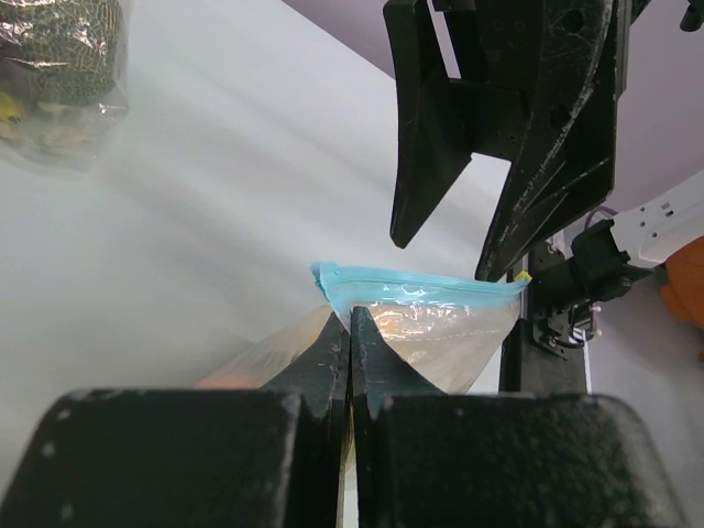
Camera distance of the blue strip seen at [418, 288]?
Answer: 7.4 inches.
Is the distance from the camera to the surface at [151, 295] greater than the distance to the surface at [353, 45]?
Answer: No.
Give an estimate of the distance between the surface at [254, 65] and the blue strip seen at [418, 288].
Answer: 19.7 inches.
How far back from the surface at [611, 238] is the surface at [623, 131] along the optical axis?
Answer: 8.5 inches.
What depth does the camera see the surface at [254, 65] at?
Answer: 22.4 inches.
